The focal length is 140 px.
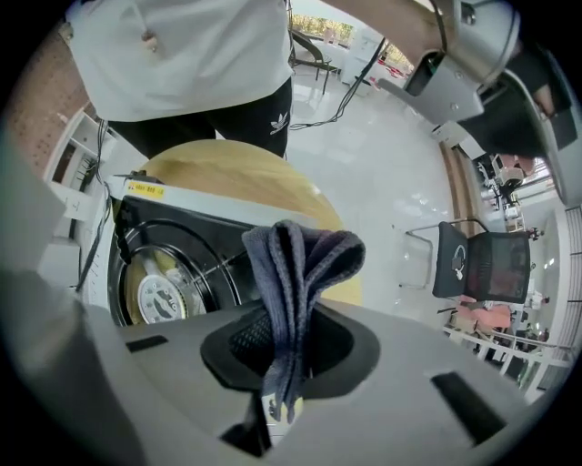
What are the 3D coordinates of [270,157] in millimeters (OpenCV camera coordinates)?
(-37, -125, 219)

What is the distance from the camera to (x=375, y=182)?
1074 millimetres

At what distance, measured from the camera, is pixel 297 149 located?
1.054m

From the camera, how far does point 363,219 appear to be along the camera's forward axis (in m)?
1.008

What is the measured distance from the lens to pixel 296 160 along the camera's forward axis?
1.041 metres

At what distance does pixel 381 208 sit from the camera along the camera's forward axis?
1.041 metres

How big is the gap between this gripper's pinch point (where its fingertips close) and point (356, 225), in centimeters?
102.7

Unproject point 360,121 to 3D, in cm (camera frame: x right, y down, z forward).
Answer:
(75.5, -118.9, 118.8)

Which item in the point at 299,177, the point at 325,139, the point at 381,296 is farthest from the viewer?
the point at 325,139

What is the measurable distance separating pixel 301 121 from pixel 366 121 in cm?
77.6

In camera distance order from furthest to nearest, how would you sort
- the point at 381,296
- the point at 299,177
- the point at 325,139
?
the point at 325,139, the point at 381,296, the point at 299,177

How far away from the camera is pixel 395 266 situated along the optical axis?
980mm

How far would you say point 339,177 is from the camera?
1.043 metres

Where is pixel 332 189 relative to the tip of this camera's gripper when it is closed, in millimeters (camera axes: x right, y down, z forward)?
(320, -360, 913)

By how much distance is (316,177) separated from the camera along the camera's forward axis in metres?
1.026

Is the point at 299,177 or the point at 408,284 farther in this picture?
the point at 408,284

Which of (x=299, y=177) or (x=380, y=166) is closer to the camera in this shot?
(x=299, y=177)

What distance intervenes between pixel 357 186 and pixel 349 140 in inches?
19.35

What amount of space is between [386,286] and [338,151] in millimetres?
1216

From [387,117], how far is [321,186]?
5.049 feet

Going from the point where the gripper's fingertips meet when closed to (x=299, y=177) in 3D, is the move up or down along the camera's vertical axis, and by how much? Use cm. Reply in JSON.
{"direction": "up", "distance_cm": 13.8}

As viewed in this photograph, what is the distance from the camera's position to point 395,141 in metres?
1.204

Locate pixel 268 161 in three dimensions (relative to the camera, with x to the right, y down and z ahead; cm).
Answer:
(-4.0, -11.6, 21.8)

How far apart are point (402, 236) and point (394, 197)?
0.355 metres

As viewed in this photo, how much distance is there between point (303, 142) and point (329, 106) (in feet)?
2.261

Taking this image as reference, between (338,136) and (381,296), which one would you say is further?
(338,136)
